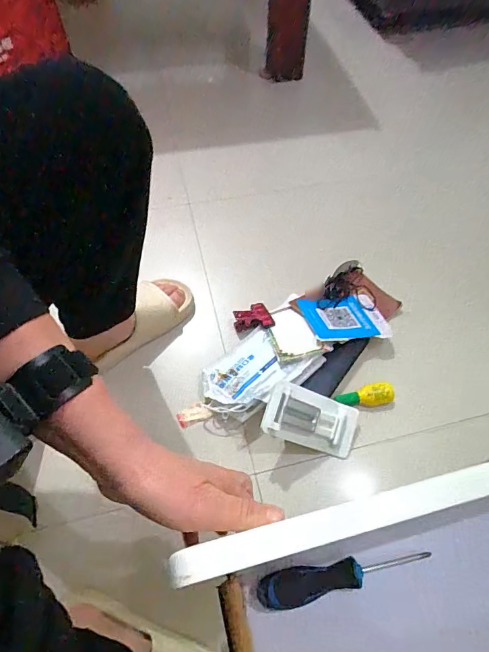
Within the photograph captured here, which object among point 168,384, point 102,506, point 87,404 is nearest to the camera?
point 87,404

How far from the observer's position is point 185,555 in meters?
0.227

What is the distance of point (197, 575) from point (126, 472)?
75 mm

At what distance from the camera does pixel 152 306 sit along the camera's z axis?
0.671 meters

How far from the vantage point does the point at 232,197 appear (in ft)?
3.032

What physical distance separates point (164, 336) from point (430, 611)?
1.700 ft

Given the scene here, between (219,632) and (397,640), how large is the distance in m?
0.228

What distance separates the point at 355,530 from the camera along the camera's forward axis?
232 millimetres

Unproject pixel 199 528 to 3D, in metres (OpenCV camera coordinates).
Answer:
(-0.029, 0.130, 0.251)

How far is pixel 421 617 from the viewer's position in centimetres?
38.2

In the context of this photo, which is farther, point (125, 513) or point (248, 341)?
point (248, 341)

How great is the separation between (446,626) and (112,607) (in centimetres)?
38.5

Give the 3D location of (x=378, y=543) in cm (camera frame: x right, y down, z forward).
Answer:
(13.8, 22.3, 40.1)

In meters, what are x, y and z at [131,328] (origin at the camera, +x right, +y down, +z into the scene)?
(-0.191, 0.004, 0.659)

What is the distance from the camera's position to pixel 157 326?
2.255 ft

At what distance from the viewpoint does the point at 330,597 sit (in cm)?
40.3

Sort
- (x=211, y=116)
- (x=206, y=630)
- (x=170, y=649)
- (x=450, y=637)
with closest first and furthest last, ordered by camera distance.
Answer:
1. (x=450, y=637)
2. (x=170, y=649)
3. (x=206, y=630)
4. (x=211, y=116)

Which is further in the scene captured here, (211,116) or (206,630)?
(211,116)

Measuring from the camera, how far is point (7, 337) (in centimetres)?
25.7

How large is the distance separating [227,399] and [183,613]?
0.925 ft

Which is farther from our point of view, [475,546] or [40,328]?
[475,546]

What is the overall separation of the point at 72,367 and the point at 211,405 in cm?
37.1

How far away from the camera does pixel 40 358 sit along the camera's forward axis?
257 millimetres
